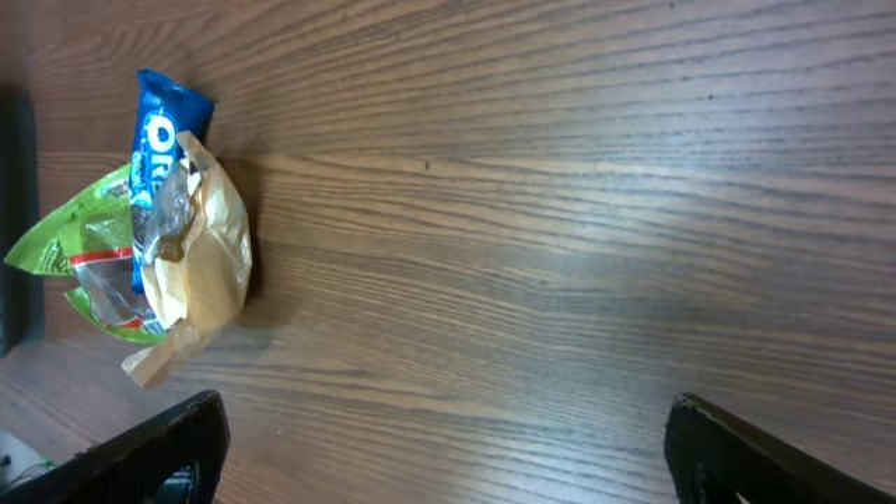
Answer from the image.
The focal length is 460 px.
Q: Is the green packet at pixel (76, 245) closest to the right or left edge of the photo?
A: Left.
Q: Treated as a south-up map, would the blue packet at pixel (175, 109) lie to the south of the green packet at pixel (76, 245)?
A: Yes.
